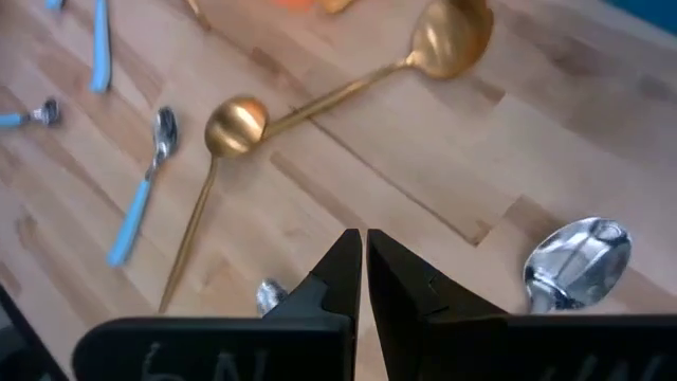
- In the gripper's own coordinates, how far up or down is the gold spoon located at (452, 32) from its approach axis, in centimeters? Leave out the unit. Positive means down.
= -7.0
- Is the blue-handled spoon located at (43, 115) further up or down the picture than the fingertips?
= Up
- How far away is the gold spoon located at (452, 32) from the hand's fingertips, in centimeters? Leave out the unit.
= 15.2
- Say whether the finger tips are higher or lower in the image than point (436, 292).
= Higher
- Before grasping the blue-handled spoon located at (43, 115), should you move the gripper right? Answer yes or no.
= No
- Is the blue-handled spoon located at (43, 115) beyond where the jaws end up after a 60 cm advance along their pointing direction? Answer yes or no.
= No
